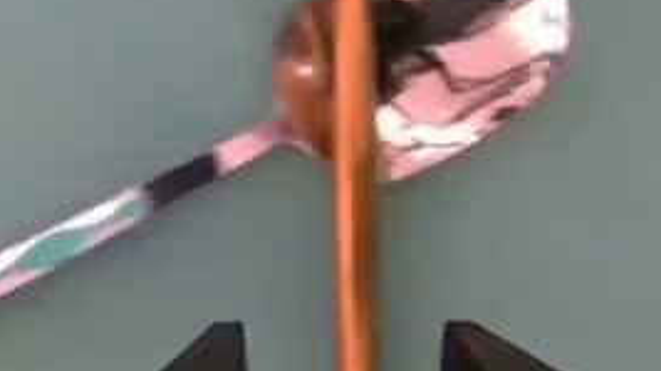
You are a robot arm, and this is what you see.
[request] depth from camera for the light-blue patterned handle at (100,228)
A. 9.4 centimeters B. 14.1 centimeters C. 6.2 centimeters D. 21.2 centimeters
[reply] B
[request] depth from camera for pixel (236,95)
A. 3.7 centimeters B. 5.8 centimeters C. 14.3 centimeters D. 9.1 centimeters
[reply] C
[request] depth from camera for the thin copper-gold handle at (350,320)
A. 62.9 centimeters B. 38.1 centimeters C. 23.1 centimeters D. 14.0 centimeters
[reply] D
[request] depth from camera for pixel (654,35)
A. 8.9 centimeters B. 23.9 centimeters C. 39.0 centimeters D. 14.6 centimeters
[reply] D
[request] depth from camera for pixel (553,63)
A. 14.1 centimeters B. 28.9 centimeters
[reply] A
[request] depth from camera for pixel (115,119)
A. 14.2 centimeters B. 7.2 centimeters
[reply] A
